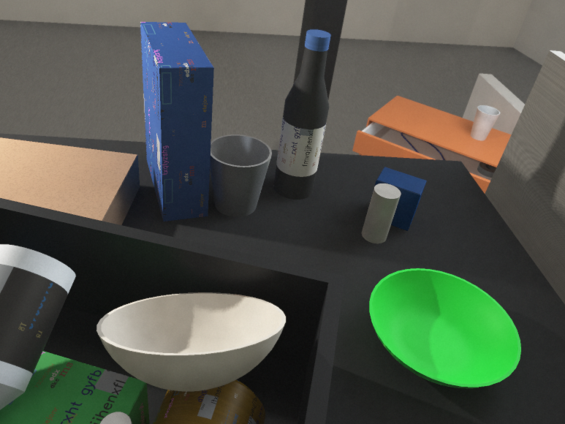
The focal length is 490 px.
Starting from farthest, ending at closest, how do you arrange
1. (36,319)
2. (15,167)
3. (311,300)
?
1. (15,167)
2. (311,300)
3. (36,319)

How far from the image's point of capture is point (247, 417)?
0.36m

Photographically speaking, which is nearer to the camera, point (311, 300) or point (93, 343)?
point (311, 300)

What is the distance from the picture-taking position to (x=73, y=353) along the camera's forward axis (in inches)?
18.46

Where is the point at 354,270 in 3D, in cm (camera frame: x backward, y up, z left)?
(-61.7, -7.2, -9.0)

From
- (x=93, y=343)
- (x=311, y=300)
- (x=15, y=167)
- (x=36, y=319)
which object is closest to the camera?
(x=36, y=319)

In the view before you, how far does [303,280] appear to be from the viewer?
16.73 inches

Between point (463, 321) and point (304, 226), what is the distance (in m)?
0.23

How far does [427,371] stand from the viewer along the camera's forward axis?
49.9cm

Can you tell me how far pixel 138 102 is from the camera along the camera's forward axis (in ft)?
8.04

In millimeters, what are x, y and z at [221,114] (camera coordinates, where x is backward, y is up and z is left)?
(-2461, 486, 306)

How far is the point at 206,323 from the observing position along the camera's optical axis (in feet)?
1.41

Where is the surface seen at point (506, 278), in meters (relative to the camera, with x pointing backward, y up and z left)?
(-0.641, -0.086, -0.290)

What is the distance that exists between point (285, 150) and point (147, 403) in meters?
0.39

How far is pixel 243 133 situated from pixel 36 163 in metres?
1.74

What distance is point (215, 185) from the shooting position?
651 millimetres

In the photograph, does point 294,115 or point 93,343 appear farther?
point 294,115

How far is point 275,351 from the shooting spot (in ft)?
1.60

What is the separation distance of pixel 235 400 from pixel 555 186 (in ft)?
2.04

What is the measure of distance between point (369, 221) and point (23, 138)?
54.3 cm

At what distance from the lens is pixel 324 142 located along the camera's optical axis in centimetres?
235.6

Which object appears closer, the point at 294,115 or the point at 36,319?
the point at 36,319

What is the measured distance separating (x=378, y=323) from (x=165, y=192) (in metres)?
0.30
